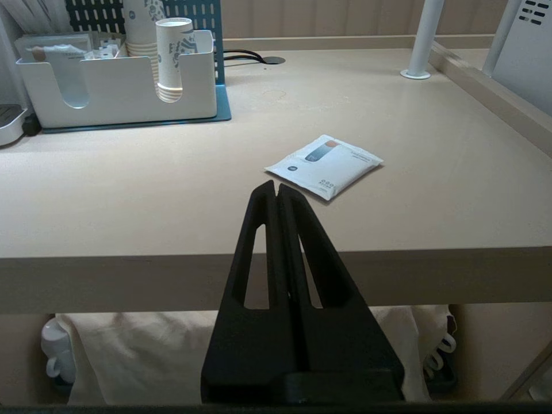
Q1. Distance from camera: which is greater, the point at (x=422, y=214) or the point at (x=356, y=144)?
A1. the point at (x=356, y=144)

Q2. Please give distance of the point at (x=422, y=214) from the point at (x=25, y=77). A rough figure will do.
A2. about 56 centimeters

Q3. nearer the camera? the point at (x=503, y=376) or the point at (x=25, y=77)
A3. the point at (x=25, y=77)

Q4. Find the distance between the point at (x=319, y=149) and the camera. A rough figure will do.
A4. about 52 centimeters

Q5. Need depth of the point at (x=309, y=130) from the camera. A rough figure will do.
A5. about 58 centimeters

